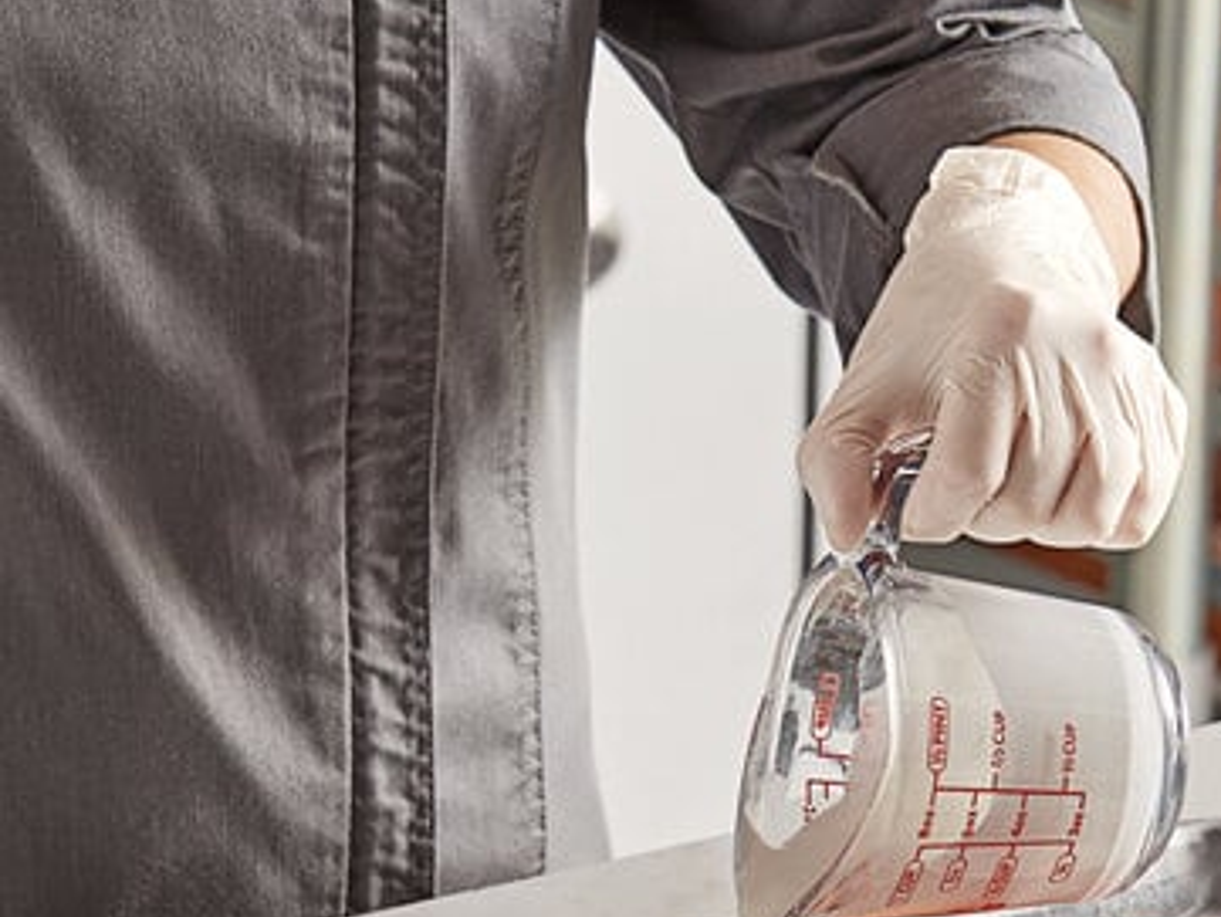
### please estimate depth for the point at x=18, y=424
Around 1.78 meters

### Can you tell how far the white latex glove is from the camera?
Around 1.62 meters

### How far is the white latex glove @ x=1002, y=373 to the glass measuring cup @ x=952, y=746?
Around 0.16 meters

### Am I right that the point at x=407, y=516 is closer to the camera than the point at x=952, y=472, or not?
No

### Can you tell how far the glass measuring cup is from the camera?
Around 1.50 meters

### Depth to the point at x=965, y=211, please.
Around 1.72 meters

